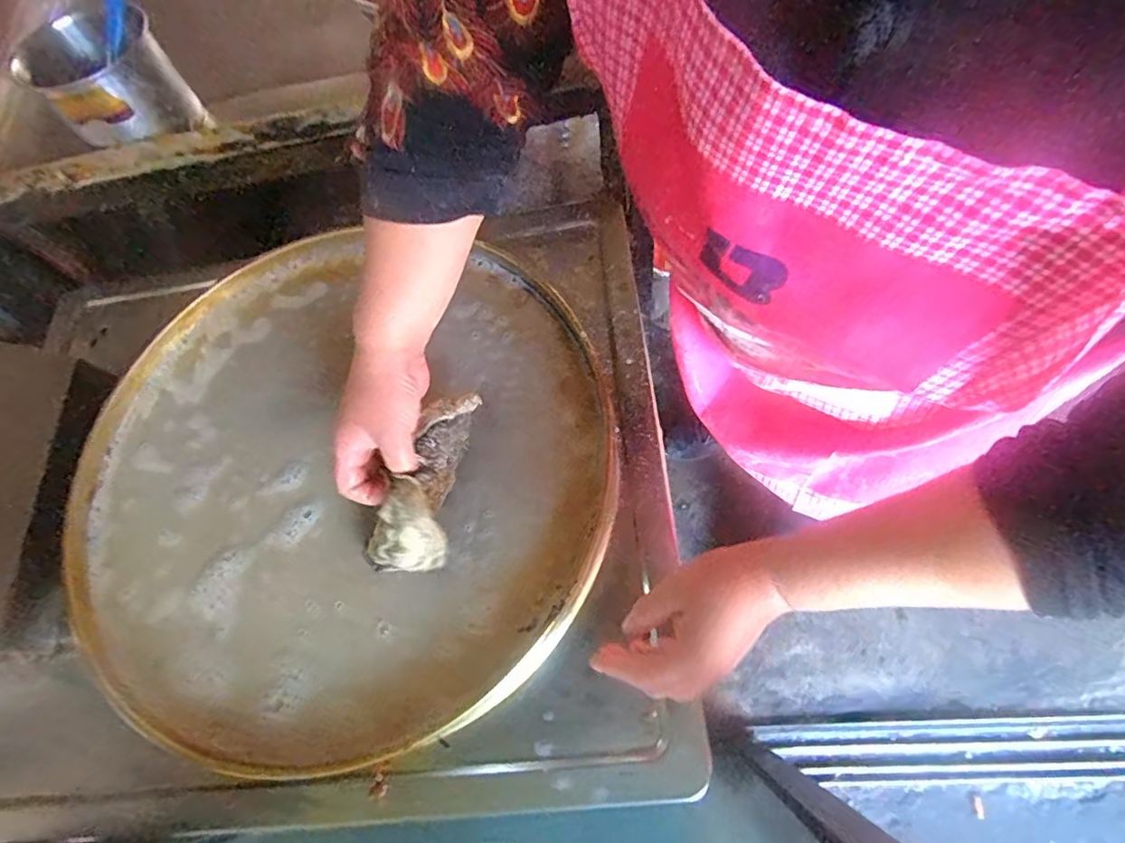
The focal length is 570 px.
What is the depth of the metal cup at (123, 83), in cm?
67.2
